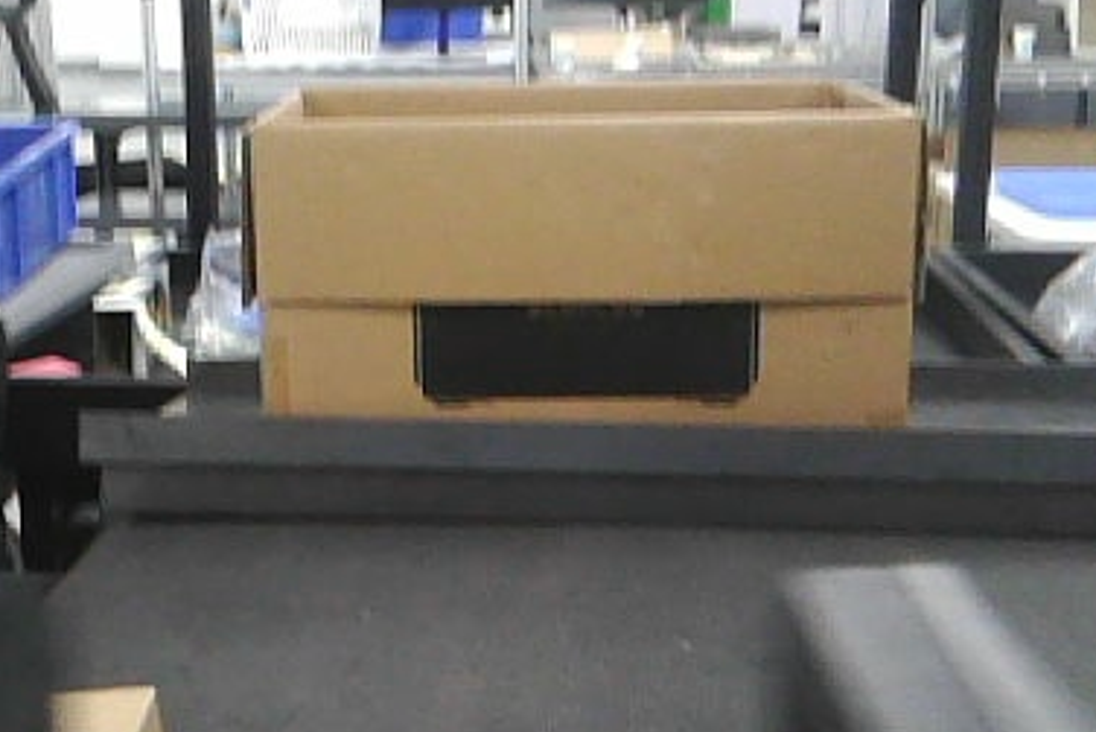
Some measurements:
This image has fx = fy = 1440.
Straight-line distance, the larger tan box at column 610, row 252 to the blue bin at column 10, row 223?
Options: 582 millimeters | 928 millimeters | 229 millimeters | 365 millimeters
928 millimeters
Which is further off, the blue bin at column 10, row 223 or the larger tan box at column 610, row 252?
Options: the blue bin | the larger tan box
the blue bin
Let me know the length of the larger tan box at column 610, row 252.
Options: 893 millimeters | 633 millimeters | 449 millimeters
449 millimeters
